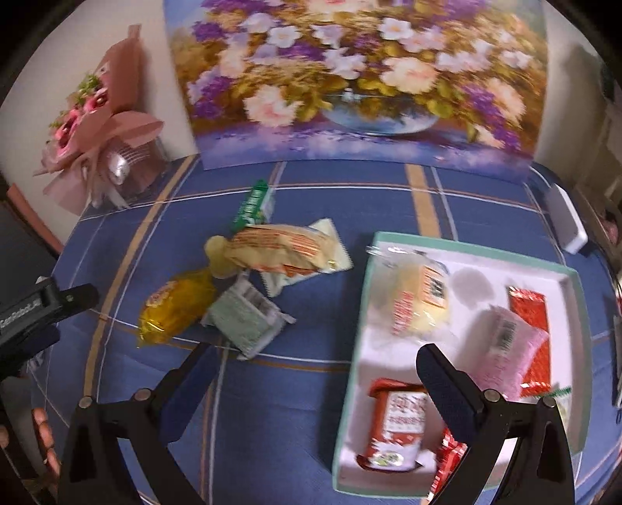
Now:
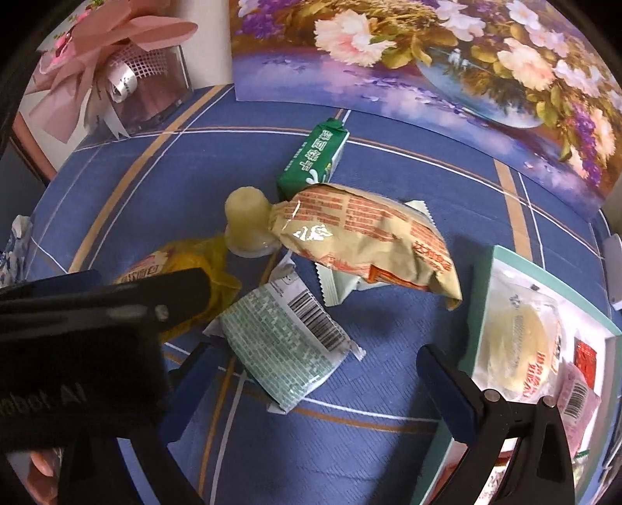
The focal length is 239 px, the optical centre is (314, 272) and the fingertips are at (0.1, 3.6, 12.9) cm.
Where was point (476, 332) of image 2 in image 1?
[364, 292]
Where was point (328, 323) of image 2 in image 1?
[264, 301]
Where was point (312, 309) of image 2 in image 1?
[255, 295]
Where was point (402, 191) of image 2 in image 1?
[318, 215]
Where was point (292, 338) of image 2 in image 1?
[245, 312]
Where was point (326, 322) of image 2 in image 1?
[263, 300]
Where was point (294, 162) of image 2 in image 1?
[238, 215]
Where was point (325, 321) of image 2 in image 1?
[262, 300]
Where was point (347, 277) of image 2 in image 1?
[276, 275]
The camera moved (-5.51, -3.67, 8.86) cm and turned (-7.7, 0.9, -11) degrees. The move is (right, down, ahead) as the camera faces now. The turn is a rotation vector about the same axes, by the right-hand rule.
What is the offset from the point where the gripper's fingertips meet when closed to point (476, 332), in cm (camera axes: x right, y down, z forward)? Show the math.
In image 1: (364, 292)
Lens distortion: too large to triangulate
Estimated depth ≈ 11.2 cm
Right of the camera ≈ 9.3 cm
Down from the camera ≈ 3.5 cm
Offset = (right, down, depth) - fingertips = (9.3, 3.5, 11.2) - (0.1, 3.6, 12.9) = (9.2, -0.1, -1.7) cm
Between the fingers? no
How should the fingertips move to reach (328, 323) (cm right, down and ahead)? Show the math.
In image 1: (264, 301)
Lens distortion: small
Without the rotation = (264, 301) rotated by (7.7, -0.9, 11) degrees = (259, 259)
Disparity in x = 259 - 328 = -69 px
Pixels from centre = 259 - 314 = -55 px
Depth = (focal length * move right - pixels from centre * move ahead) / disparity = (239 * (-5.51) - (-55) * 8.86) / (-69) = (-1316.89 - (-487.3)) / (-69) = -829.59 / (-69) = 12.0 cm
Right of the camera = (x - centre x) * depth / focal length = (328 - 314) * 12.0 / 239 = 0.7 cm
Down from the camera = (y - centre y) * depth / focal length = (323 - 272) * 12.0 / 239 = 2.6 cm
Offset = (right, down, depth) - fingertips = (0.7, 2.6, 12.0) - (0.1, 3.6, 12.9) = (0.6, -1.0, -0.9) cm
Between the fingers? maybe
